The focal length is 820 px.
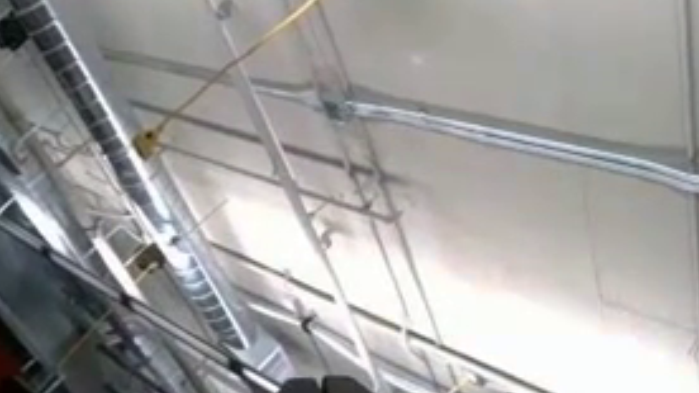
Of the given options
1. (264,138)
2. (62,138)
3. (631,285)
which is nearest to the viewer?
(631,285)

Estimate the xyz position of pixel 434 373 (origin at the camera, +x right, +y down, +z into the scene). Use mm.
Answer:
(433, 942, 4354)

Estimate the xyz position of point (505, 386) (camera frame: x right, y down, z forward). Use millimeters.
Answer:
(718, 901, 3921)

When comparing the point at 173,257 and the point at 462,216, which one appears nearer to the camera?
the point at 462,216

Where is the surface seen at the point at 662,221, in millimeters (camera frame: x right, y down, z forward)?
(982, 89, 2763)

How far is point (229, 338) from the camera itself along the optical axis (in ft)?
17.040

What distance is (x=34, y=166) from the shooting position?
4.803 meters

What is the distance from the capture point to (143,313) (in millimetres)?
5136

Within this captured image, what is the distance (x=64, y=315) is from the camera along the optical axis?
200.57 inches

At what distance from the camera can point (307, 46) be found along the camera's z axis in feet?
10.989

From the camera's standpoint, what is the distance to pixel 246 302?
5.142 m

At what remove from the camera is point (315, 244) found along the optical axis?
412.3 centimetres

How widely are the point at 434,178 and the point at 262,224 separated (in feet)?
4.621

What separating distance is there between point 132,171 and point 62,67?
0.685 m

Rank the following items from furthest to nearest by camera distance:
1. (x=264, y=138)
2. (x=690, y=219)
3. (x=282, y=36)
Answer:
1. (x=264, y=138)
2. (x=282, y=36)
3. (x=690, y=219)

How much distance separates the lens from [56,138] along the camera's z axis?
4.797 metres

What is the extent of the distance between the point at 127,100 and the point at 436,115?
2089mm

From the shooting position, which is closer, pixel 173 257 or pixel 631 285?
pixel 631 285

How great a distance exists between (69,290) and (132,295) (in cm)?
45.3

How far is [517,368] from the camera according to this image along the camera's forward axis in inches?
150.76

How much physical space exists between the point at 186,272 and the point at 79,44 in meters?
1.505

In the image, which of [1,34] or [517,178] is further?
[1,34]

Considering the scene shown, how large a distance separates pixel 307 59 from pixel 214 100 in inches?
31.66
